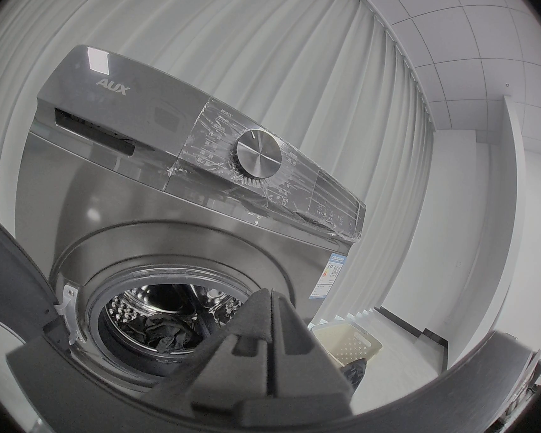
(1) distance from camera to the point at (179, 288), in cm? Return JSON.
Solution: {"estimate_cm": 48.7}
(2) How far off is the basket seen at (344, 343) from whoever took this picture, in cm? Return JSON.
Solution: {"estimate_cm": 74.8}
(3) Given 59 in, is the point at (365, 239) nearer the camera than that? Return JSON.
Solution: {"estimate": true}
